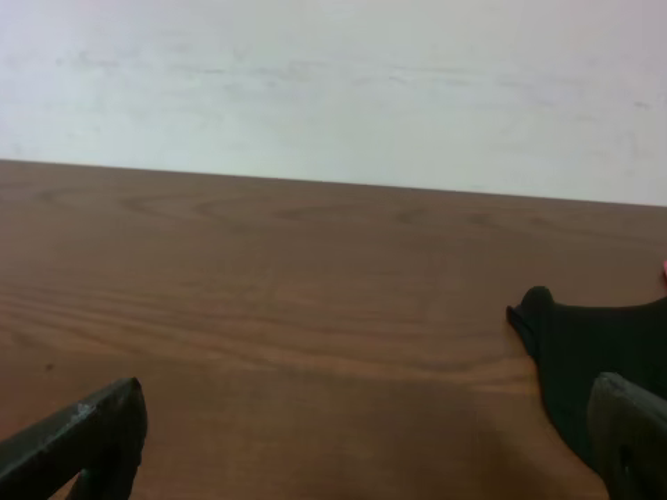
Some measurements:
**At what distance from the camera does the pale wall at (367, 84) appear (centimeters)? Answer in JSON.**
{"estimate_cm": 54.7}

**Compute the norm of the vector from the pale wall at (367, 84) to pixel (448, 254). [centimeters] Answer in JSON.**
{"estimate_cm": 23.8}

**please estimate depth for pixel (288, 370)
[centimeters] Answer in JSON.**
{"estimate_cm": 32.6}

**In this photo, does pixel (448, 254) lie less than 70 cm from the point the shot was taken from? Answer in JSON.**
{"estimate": true}

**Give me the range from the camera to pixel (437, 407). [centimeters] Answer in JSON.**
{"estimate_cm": 29.6}

